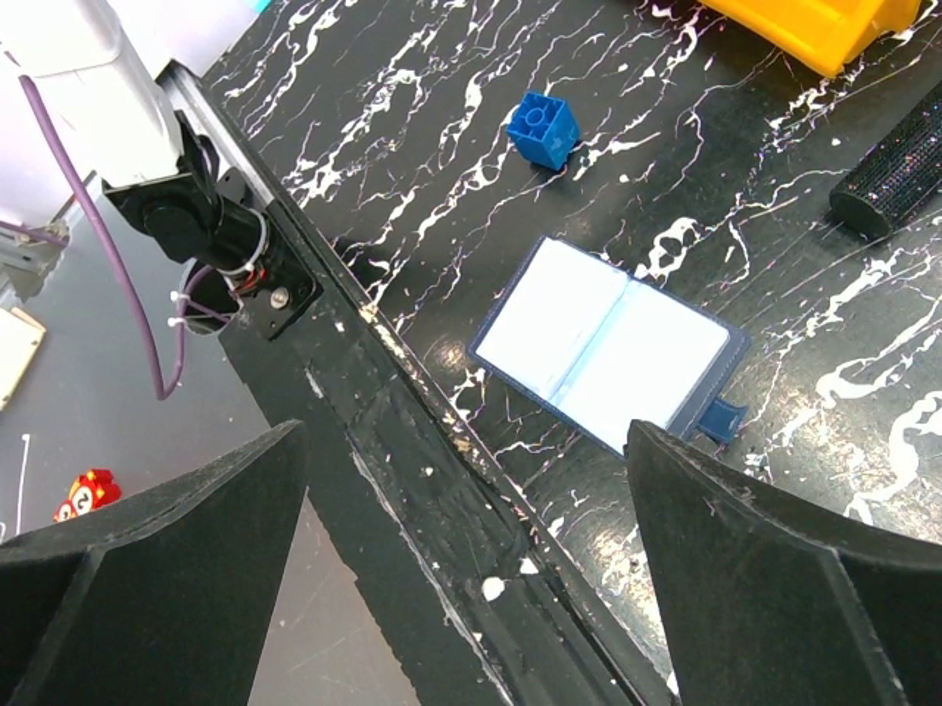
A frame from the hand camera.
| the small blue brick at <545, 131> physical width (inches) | 2 |
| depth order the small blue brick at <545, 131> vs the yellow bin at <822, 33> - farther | small blue brick |
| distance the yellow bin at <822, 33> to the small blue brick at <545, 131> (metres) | 0.17 |
